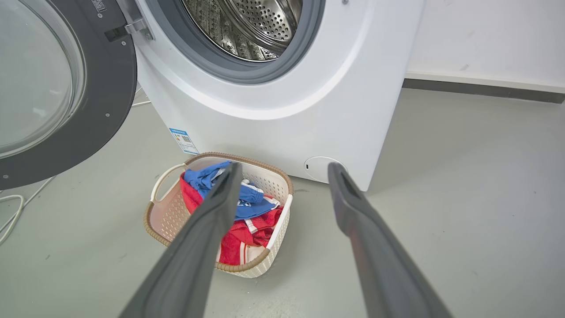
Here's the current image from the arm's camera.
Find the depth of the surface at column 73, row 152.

It's 44.1 cm away.

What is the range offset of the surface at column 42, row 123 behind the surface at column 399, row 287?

The gap is 32.5 cm.

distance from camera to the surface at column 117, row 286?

Roughly 51.5 cm.

